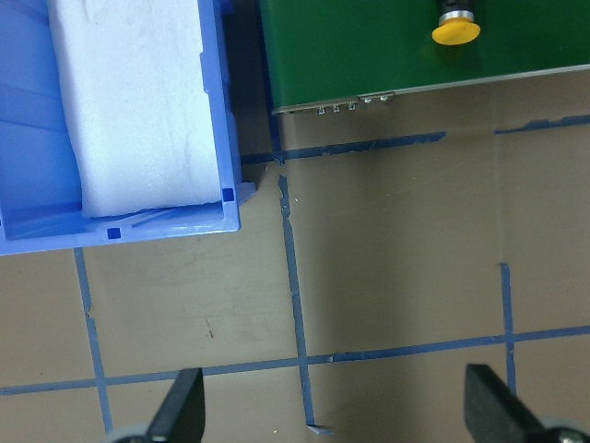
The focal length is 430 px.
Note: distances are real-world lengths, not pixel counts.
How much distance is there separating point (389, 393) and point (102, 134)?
1.403ft

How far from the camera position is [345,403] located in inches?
19.88

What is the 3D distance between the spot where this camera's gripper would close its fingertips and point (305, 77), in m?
0.298

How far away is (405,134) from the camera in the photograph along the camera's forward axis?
467 mm

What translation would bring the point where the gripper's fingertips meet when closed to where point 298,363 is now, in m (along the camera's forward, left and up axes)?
(0.339, 0.012, -0.106)

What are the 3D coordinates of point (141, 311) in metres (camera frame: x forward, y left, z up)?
(0.493, 0.180, -0.102)

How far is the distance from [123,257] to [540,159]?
1.569 ft

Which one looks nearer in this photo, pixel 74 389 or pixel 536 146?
pixel 536 146

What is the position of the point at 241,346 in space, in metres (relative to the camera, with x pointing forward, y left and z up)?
(0.498, 0.066, -0.143)

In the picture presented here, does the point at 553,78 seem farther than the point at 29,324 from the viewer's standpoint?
No

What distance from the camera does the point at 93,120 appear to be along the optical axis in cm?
43.3

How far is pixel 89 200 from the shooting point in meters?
0.441

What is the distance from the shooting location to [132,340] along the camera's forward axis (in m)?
0.498

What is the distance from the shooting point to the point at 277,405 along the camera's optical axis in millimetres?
506

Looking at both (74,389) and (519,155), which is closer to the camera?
(519,155)

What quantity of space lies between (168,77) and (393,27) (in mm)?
222

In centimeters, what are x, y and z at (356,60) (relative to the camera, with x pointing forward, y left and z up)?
(38.8, -5.3, 14.8)

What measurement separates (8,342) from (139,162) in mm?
276

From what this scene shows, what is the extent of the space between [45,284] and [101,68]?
0.252m

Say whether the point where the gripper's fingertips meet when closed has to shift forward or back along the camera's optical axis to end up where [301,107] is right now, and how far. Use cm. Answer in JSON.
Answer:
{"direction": "forward", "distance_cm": 23.2}

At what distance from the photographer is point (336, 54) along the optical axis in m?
0.388

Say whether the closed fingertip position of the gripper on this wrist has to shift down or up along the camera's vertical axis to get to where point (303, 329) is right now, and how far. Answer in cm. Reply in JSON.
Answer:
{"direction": "down", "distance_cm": 6.5}

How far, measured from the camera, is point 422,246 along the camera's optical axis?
482 millimetres

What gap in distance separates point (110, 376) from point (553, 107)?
0.586m

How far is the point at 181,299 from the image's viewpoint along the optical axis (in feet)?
1.612
